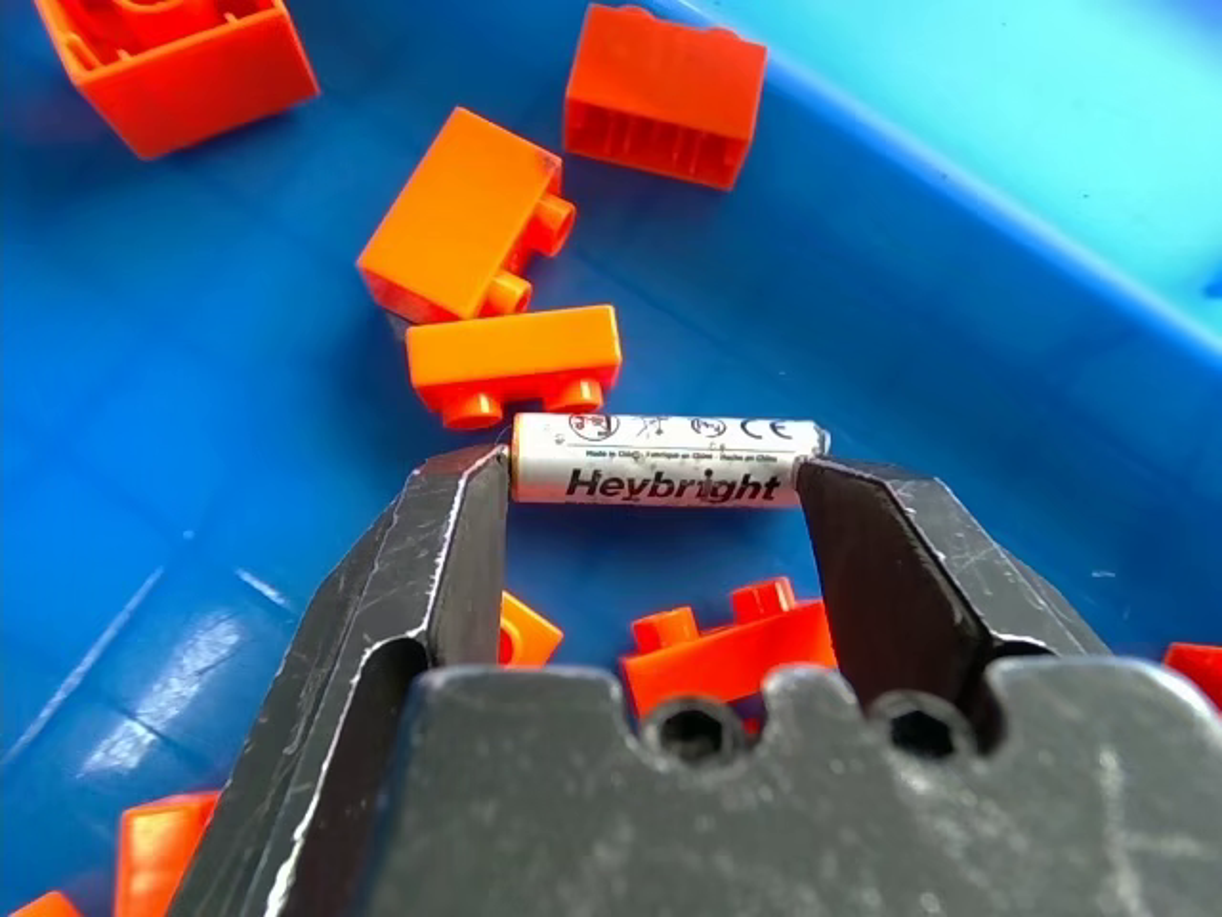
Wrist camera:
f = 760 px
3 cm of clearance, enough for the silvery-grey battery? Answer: yes
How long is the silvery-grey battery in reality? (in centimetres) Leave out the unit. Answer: 4.5
